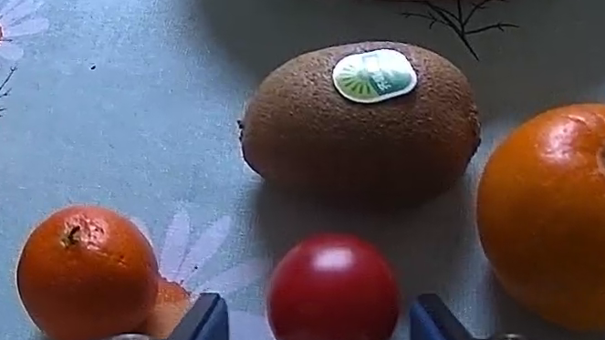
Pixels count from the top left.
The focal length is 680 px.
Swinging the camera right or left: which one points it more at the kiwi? Right
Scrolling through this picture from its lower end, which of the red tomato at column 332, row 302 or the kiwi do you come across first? The red tomato
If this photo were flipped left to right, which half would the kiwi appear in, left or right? Left
